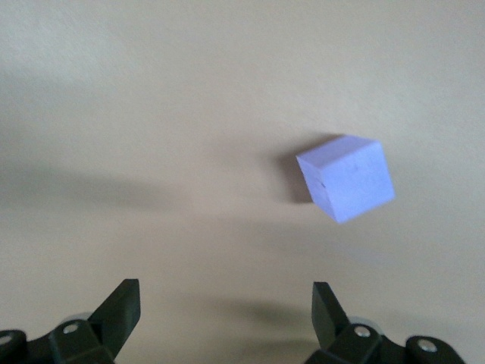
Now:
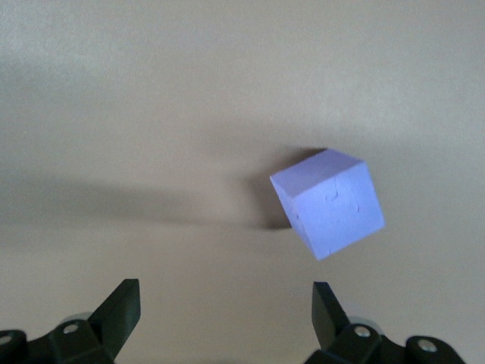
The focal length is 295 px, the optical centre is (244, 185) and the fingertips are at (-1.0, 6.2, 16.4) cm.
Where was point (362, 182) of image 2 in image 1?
[377, 159]
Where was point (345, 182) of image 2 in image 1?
[363, 158]
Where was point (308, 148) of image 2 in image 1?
[329, 133]
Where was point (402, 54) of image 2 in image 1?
[409, 56]
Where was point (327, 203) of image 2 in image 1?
[348, 175]
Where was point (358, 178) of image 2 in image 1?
[373, 155]
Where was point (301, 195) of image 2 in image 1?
[327, 167]
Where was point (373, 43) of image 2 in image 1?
[385, 46]
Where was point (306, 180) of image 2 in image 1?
[330, 155]
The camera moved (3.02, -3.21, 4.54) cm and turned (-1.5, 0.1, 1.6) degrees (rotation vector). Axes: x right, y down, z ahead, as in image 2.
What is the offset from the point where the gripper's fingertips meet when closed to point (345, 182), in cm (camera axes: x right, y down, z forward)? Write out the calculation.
Same point in image 1: (363, 158)
Lens distortion: small
Without the rotation = (363, 158) rotated by (1.5, -0.1, -1.6) degrees = (362, 147)
Parallax in y = 147 - 182 = -35 px
Pixels from centre = 147 - 185 = -38 px
Depth = (focal length * move down - pixels from centre * move ahead) / parallax = (295 * (-3.21) - (-38) * 4.54) / (-35) = (-946.95 - (-172.52)) / (-35) = -774.43 / (-35) = 22.1 cm
Right of the camera = (x - centre x) * depth / focal length = (345 - 244) * 22.1 / 295 = 7.6 cm
Down from the camera = (y - centre y) * depth / focal length = (182 - 185) * 22.1 / 295 = -0.2 cm
Offset = (right, down, depth) - fingertips = (7.6, -0.2, 22.1) - (-1.0, 6.2, 16.4) = (8.6, -6.4, 5.7) cm
Between the fingers? no
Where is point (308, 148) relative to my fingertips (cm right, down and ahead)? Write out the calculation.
Same point in image 1: (329, 133)
Lens distortion: small
Without the rotation = (329, 133) rotated by (1.5, -0.1, -1.6) degrees = (327, 123)
Parallax in y = 123 - 148 = -25 px
Pixels from centre = 123 - 185 = -62 px
Depth = (focal length * move down - pixels from centre * move ahead) / parallax = (295 * (-3.21) - (-62) * 4.54) / (-25) = (-946.95 - (-281.48)) / (-25) = -665.47 / (-25) = 26.6 cm
Right of the camera = (x - centre x) * depth / focal length = (308 - 244) * 26.6 / 295 = 5.8 cm
Down from the camera = (y - centre y) * depth / focal length = (148 - 185) * 26.6 / 295 = -3.3 cm
Offset = (right, down, depth) - fingertips = (5.8, -3.3, 26.6) - (-1.0, 6.2, 16.4) = (6.8, -9.5, 10.2) cm
Between the fingers? no
